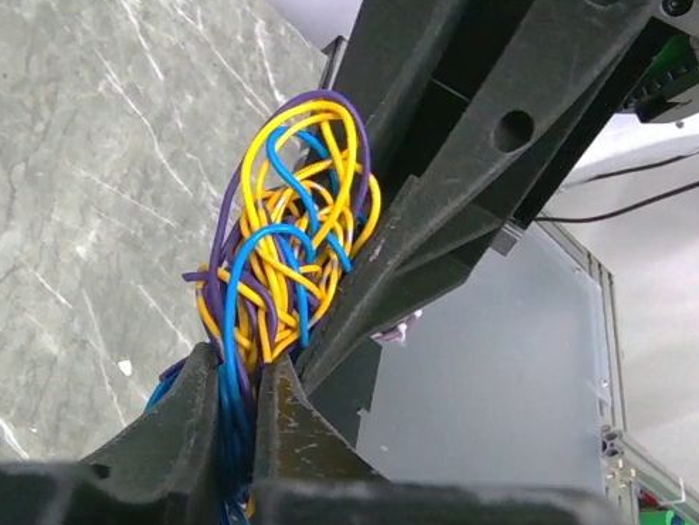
In the actual world, pixel x=200, y=16 is how far from pixel x=504, y=9?
~47.2 cm
I'd like the distance from the camera to pixel x=460, y=185.
Pixel x=460, y=185 sits about 14.4 cm away.
depth from camera for pixel x=430, y=325
61.6 cm or so.
I'd like the distance from the camera to pixel x=650, y=136.
It's 45.9 cm away.
Identify whichever of pixel x=526, y=234 and pixel x=200, y=16 lies farther from the camera.
Pixel x=526, y=234 is more distant.
